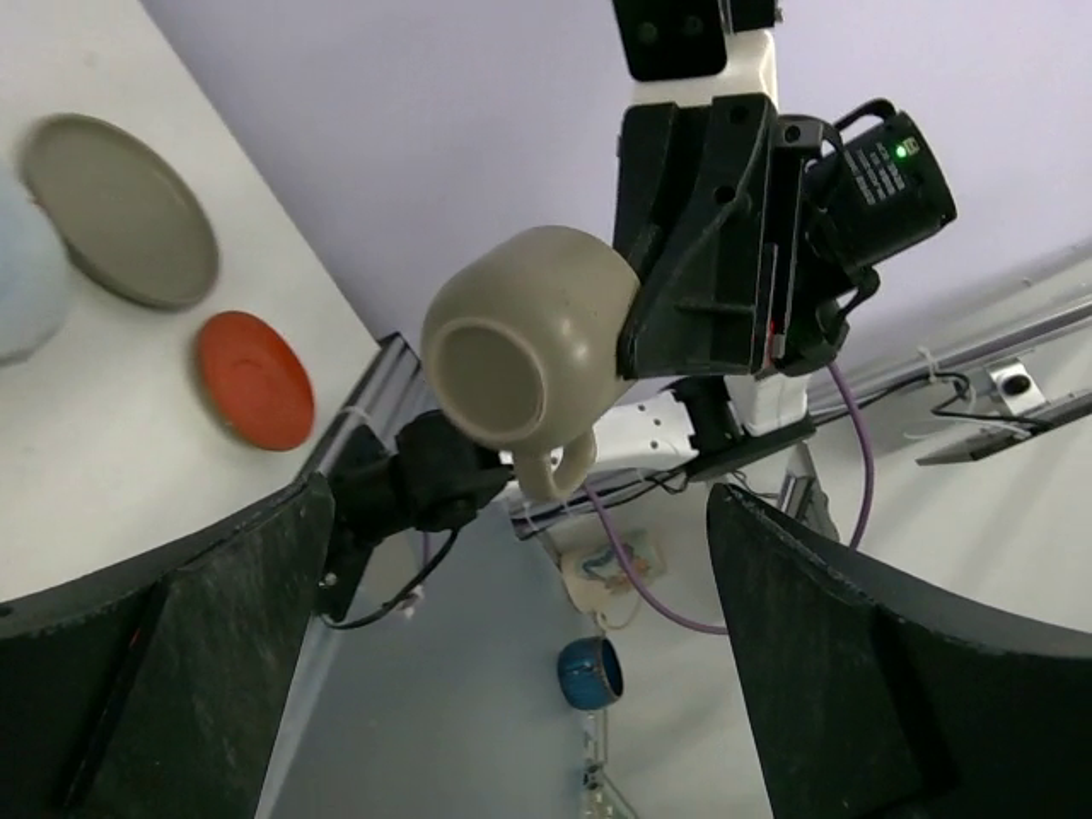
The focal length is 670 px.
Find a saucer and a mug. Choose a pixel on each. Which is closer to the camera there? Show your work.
Saucer: at (253, 377), depth ≈ 52.5 cm
Mug: at (521, 333), depth ≈ 17.8 cm
Compare the depths: 17.8 < 52.5
Closer to the camera: mug
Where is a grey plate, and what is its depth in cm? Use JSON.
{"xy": [118, 210], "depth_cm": 46.6}
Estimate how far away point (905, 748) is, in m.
0.07
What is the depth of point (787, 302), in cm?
25.9
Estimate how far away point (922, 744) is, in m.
0.06
